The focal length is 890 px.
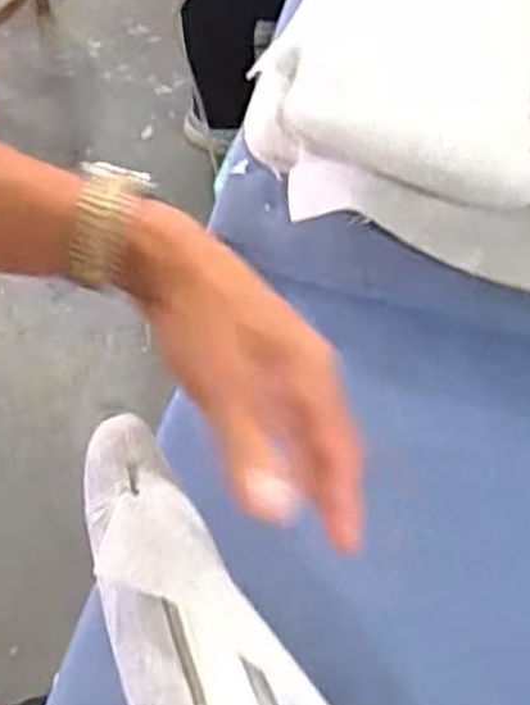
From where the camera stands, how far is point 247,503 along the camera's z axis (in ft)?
1.17

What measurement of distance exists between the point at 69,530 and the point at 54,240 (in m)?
1.05

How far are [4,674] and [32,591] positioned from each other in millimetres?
112

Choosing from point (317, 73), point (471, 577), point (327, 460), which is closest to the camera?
point (327, 460)

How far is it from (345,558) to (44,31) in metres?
1.49

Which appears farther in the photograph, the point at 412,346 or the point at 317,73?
the point at 412,346

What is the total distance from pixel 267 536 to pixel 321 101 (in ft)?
0.97

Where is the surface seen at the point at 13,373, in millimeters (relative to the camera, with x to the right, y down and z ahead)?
(-415, 33, 1462)

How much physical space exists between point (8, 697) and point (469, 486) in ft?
2.78

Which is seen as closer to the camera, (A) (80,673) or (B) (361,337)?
(A) (80,673)

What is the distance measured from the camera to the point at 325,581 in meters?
0.63

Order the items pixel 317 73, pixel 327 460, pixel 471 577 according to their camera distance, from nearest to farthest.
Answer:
pixel 327 460, pixel 317 73, pixel 471 577

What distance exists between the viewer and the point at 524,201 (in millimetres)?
588

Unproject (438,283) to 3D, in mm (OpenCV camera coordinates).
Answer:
(128, -52, 665)

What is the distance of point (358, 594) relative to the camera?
0.63 m

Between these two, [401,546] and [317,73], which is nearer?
[317,73]

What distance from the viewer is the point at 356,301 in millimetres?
678

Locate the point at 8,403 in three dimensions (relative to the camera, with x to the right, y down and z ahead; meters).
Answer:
(-0.418, 0.080, 1.447)

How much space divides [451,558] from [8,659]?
83.4 centimetres

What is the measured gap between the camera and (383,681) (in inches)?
24.43

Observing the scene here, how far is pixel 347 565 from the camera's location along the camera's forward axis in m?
0.64

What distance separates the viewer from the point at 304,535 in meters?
0.63

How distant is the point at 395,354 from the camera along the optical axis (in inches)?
26.52
